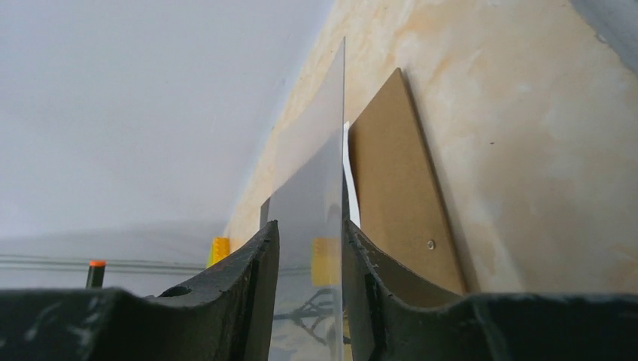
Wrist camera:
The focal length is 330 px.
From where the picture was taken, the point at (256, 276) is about 9 centimetres away.
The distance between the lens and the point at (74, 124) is 53 centimetres.
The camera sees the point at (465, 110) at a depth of 16 centimetres.
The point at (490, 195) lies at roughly 14 centimetres from the camera.
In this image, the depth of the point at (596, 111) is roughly 11 centimetres.
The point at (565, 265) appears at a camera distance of 11 centimetres.
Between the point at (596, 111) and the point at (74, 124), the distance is 65 centimetres.
